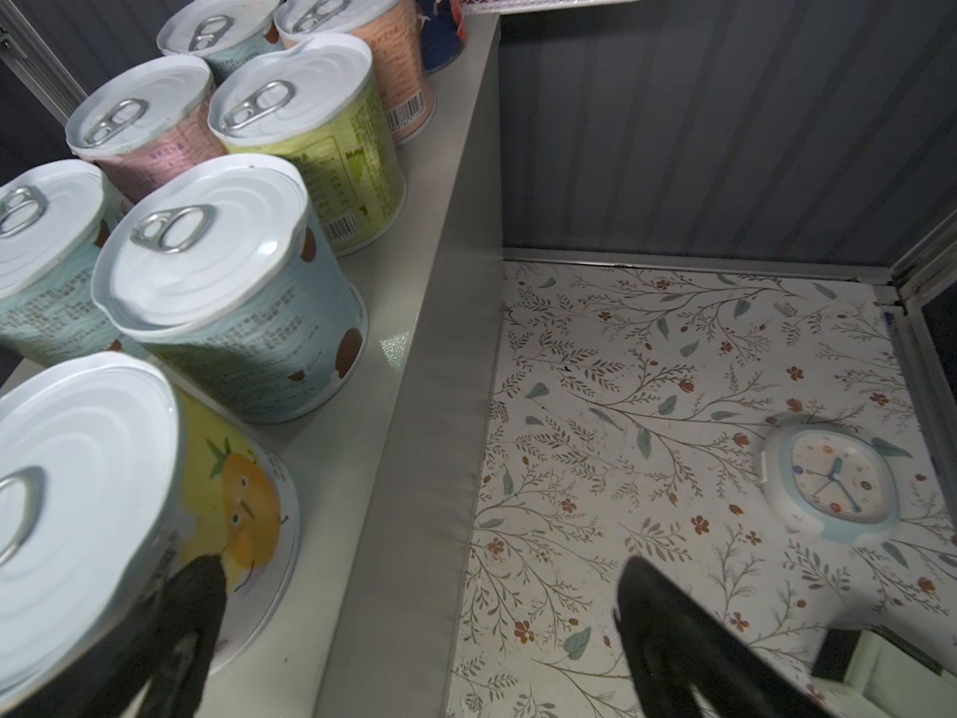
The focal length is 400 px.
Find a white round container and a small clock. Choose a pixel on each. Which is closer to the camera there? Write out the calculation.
White round container: at (220, 282), depth ~ 12.1 cm
Small clock: at (826, 477), depth ~ 39.0 cm
Depths: 12.1 < 39.0
Answer: white round container
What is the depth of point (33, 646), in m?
0.077
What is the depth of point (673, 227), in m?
0.567
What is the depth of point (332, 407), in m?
0.162
